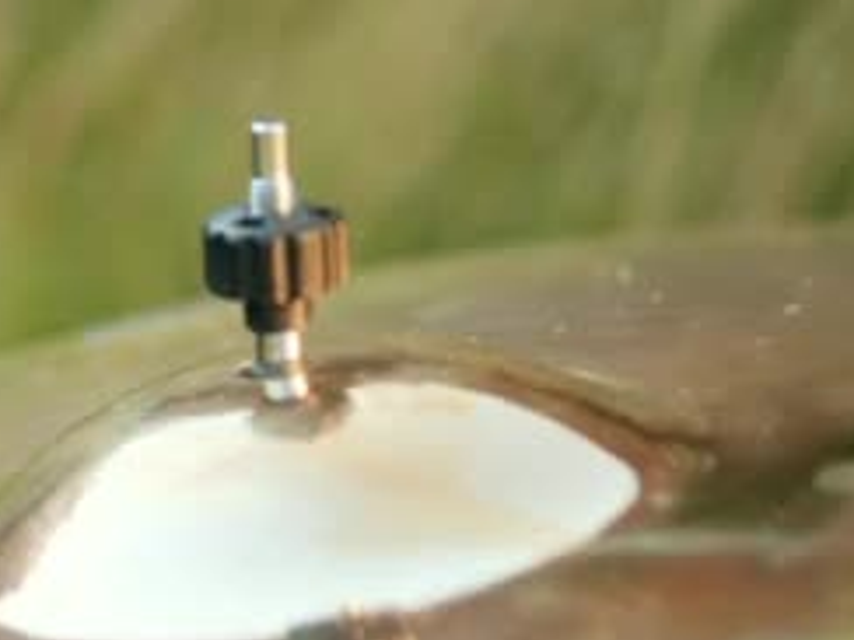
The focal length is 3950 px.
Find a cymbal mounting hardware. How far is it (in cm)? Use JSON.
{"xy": [278, 264], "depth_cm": 68.5}
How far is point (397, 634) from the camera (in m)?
0.645
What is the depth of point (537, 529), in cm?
66.9
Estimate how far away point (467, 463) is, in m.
0.683
